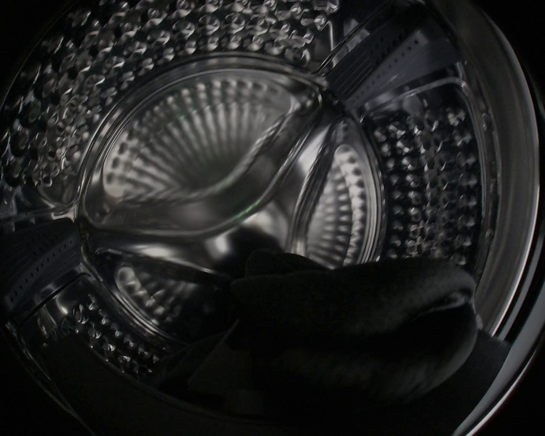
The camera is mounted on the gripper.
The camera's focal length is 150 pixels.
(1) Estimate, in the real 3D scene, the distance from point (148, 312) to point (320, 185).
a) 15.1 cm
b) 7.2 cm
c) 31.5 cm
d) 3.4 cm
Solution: c) 31.5 cm
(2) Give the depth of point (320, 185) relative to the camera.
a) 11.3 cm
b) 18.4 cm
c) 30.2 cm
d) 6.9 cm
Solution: b) 18.4 cm
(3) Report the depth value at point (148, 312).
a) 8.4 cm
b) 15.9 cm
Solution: b) 15.9 cm
